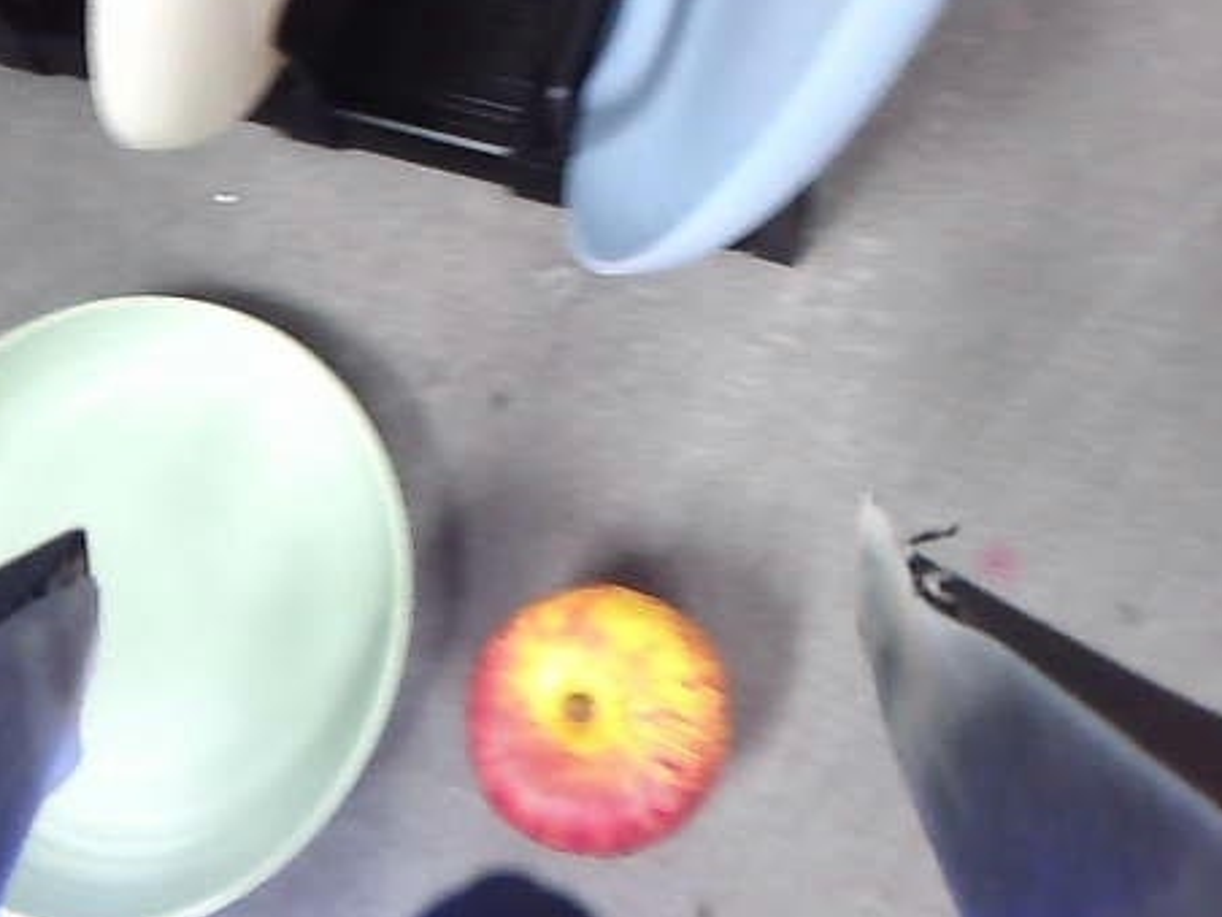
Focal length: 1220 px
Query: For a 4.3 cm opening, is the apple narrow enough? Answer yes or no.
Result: No
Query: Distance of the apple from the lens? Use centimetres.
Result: I'd say 31.3 cm.
